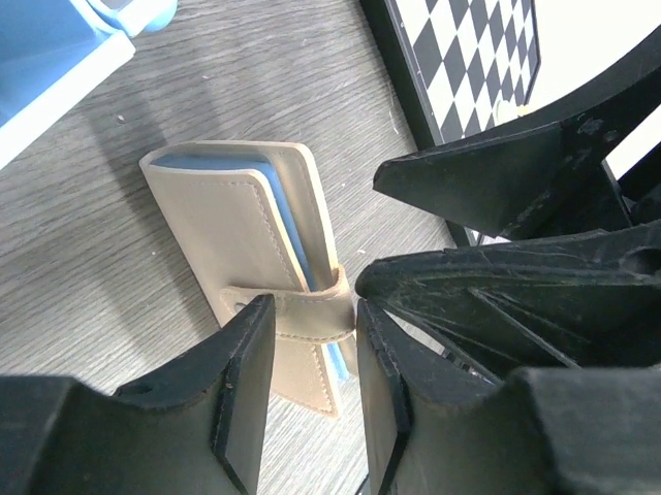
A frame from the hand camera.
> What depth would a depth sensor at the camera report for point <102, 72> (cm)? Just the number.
7.9
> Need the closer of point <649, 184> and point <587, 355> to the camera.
point <587, 355>
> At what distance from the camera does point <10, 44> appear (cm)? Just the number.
9.5
